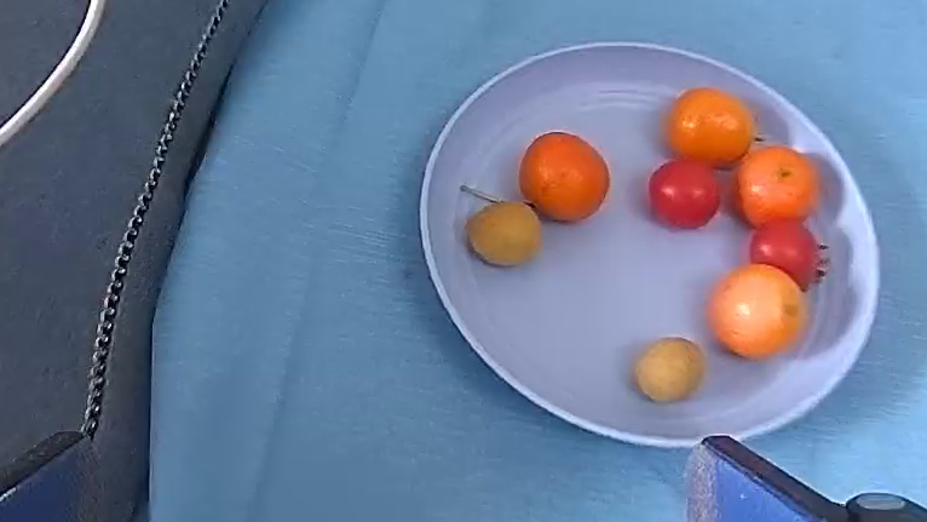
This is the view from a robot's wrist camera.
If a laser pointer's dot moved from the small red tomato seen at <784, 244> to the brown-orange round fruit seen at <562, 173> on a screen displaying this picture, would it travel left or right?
Left.
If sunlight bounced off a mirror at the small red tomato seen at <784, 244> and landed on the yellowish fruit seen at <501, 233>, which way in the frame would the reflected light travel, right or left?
Left.
